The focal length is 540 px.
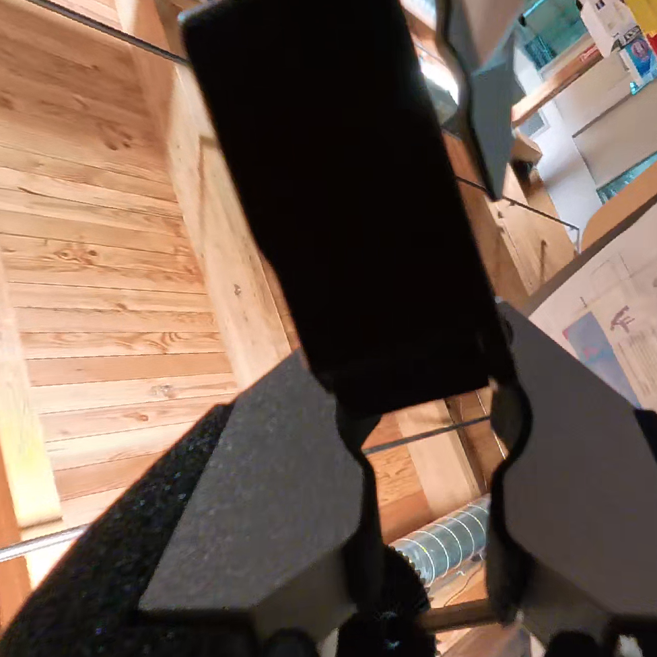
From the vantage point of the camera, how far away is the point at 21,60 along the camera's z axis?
11.380ft

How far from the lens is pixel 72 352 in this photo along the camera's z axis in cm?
282.7

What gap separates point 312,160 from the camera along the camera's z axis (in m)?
0.09

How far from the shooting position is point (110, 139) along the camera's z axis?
359.3cm

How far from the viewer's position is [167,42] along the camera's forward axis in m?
3.75

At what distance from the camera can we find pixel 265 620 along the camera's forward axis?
0.210 feet

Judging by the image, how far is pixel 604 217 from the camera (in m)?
0.49
